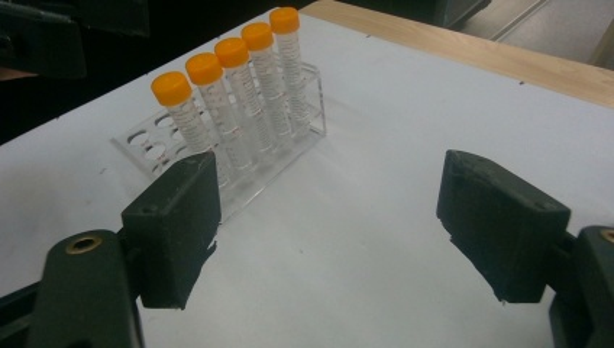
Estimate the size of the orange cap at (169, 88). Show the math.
Physical size ≈ 1.9 cm
Opposite edges: (155, 96), (185, 81)
Size in pixels = √((185 − 155)² + (96 − 81)²) = 34 px
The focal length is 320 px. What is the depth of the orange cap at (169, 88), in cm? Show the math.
Distance from the camera = focal length × physical size ÷ size in pixels = 320 × 1.9 ÷ 34 = 17.9 cm
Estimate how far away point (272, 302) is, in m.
0.21
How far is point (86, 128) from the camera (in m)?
0.37
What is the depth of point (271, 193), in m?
0.27
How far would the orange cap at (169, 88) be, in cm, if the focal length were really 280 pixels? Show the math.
Distance from the camera = focal length × physical size ÷ size in pixels = 280 × 1.9 ÷ 34 = 15.6 cm
